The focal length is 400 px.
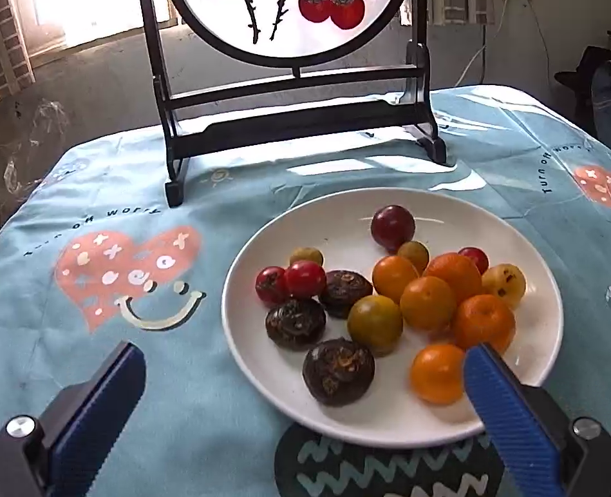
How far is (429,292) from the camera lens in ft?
0.822

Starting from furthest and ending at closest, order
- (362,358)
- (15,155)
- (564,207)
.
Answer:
1. (15,155)
2. (564,207)
3. (362,358)

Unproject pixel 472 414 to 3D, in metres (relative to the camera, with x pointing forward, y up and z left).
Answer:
(0.218, -0.105, -0.105)

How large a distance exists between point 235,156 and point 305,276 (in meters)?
0.309

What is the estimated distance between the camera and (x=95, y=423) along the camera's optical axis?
7.9cm

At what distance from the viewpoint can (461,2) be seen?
32.85 inches

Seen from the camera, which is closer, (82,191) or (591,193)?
(591,193)

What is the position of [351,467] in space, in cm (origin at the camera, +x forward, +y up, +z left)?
(21.2, -13.2, -2.8)

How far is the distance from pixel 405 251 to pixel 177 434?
227mm

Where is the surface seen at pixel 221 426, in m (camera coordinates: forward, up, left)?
(0.235, -0.116, 0.054)

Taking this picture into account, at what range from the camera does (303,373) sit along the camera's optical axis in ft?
0.793

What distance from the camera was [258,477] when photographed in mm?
210

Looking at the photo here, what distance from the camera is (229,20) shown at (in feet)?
1.390

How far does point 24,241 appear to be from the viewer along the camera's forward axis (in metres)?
0.396

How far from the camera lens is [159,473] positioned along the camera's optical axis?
0.208 m

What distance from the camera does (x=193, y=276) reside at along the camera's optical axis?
1.148ft

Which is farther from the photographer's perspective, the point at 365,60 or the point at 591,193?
the point at 365,60

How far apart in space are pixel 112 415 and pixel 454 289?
0.237 meters

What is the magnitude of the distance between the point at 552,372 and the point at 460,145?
364mm

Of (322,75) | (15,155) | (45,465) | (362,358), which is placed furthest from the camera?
(15,155)

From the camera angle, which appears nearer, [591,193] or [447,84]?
[591,193]

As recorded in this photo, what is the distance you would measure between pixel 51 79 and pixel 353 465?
1.211 meters

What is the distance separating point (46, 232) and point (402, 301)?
1.368 feet
